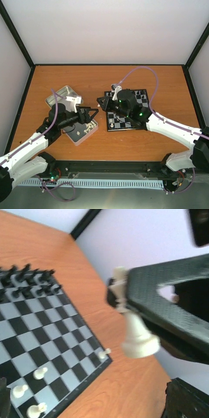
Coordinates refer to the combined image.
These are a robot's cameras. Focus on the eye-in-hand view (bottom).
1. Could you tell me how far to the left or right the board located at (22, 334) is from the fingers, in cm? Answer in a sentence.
Measured sideways from the fingers, the position of the board located at (22, 334) is 11.1 centimetres to the left.
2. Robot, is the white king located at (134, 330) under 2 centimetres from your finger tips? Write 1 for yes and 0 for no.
0
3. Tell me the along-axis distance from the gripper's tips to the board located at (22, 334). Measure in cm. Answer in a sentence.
Along the gripper's pointing direction, the board located at (22, 334) lies ahead of the fingertips by 22.0 centimetres.
